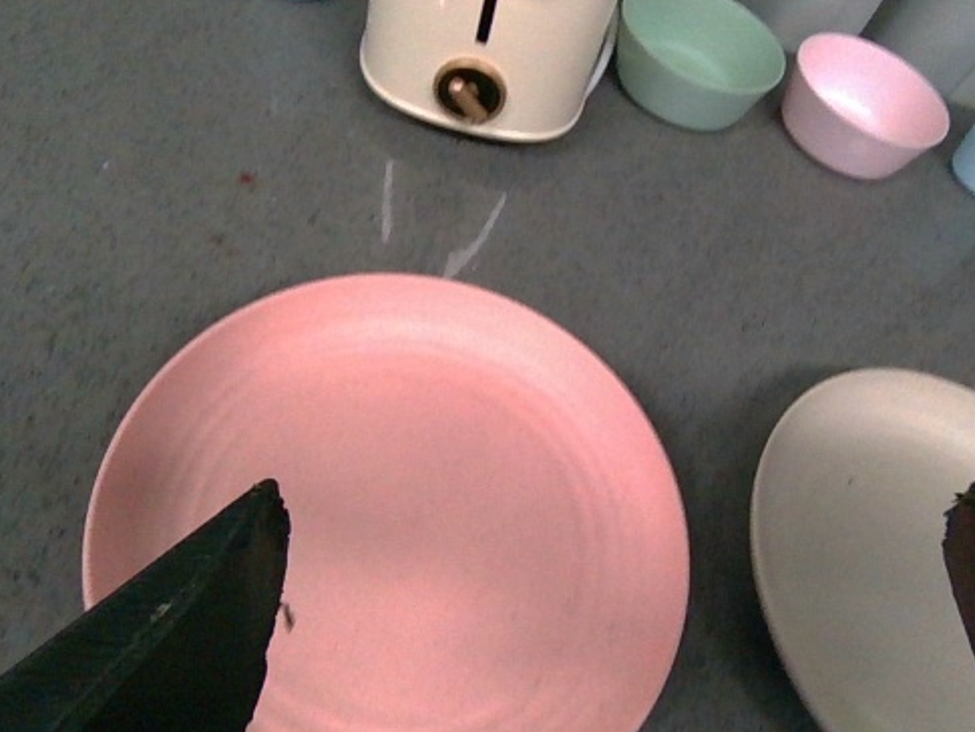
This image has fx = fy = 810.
Question: In the camera's picture, would you move the gripper up or down to point at the pink plate located at x=491, y=564?
Answer: down

Question: What's the approach-axis offset to the pink plate located at x=491, y=564 from the fingertips? Give it in inches. Digits only.
Answer: 6.3

Question: How much further along its pointing direction must the tool tip go to reach the level of the pale plate located at x=867, y=461? Give it in inches. Digits only.
Answer: 9.6

Question: left or right for the pale plate located at x=867, y=461
Answer: right

Question: Is the pink plate located at x=491, y=564 on the left or right of the gripper as seen in the photo?
Answer: left

